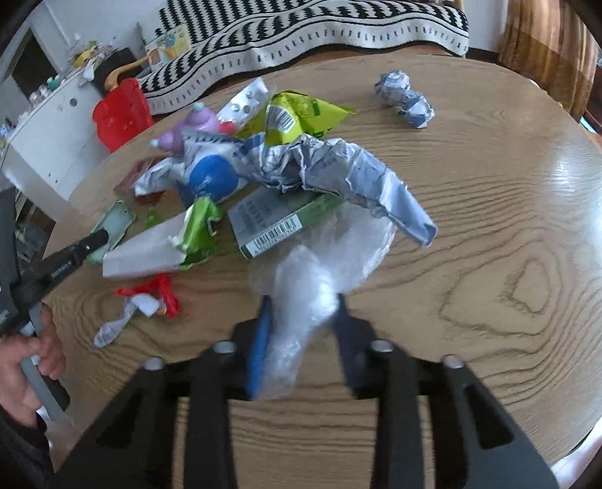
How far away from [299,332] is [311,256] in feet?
0.135

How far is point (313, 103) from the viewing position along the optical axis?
157mm

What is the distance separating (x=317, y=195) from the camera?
0.137 metres

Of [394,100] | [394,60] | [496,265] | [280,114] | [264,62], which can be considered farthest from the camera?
[264,62]

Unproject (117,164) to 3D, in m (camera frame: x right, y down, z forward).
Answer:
(-0.363, -0.159, 0.347)

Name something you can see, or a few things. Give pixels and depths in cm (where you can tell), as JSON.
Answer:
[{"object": "crumpled blue-white wrapper", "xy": [341, 169], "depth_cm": 11.5}, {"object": "green barcode box", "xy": [279, 220], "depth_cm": 13.5}, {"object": "yellow-green packet", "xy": [302, 115], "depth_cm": 15.9}, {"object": "torn white-green carton", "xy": [158, 247], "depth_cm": 13.9}, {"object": "red-white scrap", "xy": [147, 301], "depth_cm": 14.4}, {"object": "crumpled clear plastic bag", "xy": [313, 278]}]

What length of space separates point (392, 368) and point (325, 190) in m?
0.094

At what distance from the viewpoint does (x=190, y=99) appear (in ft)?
2.557

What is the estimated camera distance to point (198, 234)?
139 mm

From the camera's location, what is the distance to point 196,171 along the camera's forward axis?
14.7cm

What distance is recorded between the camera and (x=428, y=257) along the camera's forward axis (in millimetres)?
129

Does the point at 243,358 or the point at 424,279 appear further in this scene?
the point at 424,279

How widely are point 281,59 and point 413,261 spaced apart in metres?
0.903

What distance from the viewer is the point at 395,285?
0.127 meters

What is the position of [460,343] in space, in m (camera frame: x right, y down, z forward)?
(0.087, 0.054, 0.101)

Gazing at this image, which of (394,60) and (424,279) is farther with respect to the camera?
(394,60)

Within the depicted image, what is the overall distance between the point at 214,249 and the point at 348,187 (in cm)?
10.7

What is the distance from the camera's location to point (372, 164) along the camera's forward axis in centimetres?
11.0
